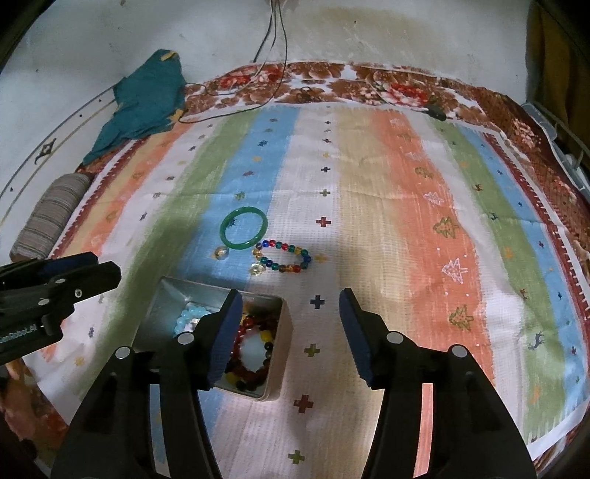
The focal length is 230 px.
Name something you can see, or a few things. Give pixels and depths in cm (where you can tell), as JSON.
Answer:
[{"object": "tin", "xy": [173, 290], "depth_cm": 22.2}, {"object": "red bracelet", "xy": [250, 353]}, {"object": "striped roll", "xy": [51, 213]}]

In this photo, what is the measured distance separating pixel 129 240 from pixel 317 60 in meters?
0.895

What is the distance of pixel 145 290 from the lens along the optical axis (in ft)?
0.869

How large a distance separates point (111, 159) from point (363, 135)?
0.805m

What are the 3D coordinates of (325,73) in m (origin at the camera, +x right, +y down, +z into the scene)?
(0.115, -0.631, 0.678)

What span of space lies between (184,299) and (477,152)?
0.704m

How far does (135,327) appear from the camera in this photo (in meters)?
0.230

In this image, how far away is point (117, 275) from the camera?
111 mm

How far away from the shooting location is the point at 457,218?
0.295m

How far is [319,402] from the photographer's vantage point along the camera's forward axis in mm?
175

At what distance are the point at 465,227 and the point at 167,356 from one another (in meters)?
0.390

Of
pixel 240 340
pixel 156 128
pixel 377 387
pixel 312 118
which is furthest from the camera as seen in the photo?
pixel 156 128

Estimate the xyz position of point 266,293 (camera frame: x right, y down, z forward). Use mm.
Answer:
(-33, 62, 261)

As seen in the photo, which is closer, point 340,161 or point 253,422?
point 253,422

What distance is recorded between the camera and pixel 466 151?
41.4 cm

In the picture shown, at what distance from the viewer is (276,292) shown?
0.262 m

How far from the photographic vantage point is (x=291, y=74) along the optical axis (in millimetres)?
710

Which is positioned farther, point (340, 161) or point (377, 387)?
point (340, 161)
